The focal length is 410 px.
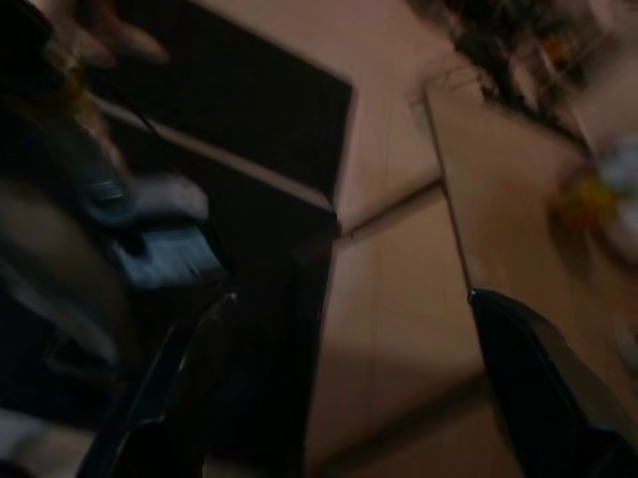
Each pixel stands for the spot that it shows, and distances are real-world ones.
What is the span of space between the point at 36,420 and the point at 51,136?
0.715 meters

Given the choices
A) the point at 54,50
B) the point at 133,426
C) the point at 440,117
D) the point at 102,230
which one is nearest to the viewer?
the point at 133,426

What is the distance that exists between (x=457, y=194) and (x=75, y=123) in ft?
1.529

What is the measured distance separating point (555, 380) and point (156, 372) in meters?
0.072

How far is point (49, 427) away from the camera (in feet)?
2.599

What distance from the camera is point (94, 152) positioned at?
37.6 centimetres

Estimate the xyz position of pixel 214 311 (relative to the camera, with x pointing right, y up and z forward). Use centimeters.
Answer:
(-2.4, -1.9, 9.3)

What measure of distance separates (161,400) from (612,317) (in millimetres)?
679

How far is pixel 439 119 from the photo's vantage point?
674 millimetres

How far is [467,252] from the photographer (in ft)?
1.654

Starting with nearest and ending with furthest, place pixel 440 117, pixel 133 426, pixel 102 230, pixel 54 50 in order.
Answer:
pixel 133 426
pixel 54 50
pixel 102 230
pixel 440 117

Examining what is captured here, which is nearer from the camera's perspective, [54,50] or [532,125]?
[54,50]

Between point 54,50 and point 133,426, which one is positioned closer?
point 133,426

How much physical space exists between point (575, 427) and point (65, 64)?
1.216 feet

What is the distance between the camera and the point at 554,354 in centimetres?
7.6

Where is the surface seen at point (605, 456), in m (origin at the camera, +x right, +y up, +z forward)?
(0.046, -0.037, 0.064)

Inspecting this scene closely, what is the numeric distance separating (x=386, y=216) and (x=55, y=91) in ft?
2.519

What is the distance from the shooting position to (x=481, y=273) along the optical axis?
1.616 ft

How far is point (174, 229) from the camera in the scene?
0.500 m

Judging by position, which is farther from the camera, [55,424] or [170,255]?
[55,424]

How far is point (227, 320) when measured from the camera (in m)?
0.098

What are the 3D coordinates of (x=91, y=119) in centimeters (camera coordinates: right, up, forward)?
(-19.9, 9.6, 35.4)

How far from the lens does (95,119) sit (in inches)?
14.20
